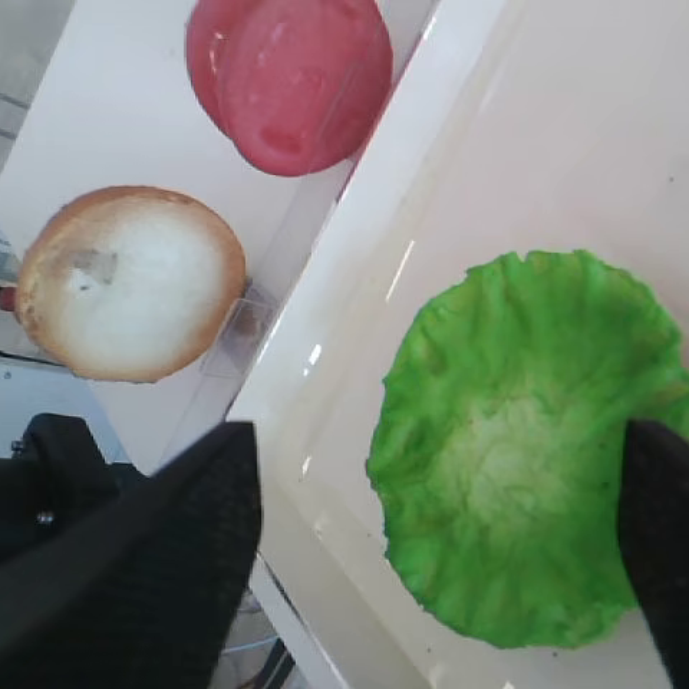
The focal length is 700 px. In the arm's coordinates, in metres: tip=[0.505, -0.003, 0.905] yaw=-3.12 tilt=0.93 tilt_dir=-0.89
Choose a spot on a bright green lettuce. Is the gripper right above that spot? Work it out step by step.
Bright green lettuce: pixel (524, 369)
Spot straight below the gripper: (674, 499)
Error right in the picture ≈ -0.026 m
Error up in the picture ≈ 0.036 m
Picture right, in the arm's axes = (cos(yaw), sin(yaw)) = (cos(-3.12), sin(-3.12)) = (-1.000, -0.022)
Picture up, in the arm's axes = (-sin(yaw), cos(yaw)) = (0.022, -1.000)
Move = error right × picture right + error up × picture up = -0.026 × (-1.000, -0.022) + 0.036 × (0.022, -1.000) = (0.027, -0.035) m
New position = tip + move = (0.505, -0.003) + (0.027, -0.035) = (0.532, -0.038) m
Length of the move = √(0.027² + (-0.035)²) = 0.044 m
Lined up (within 0.02 m)? 0.044 ≥ 0.02, so no
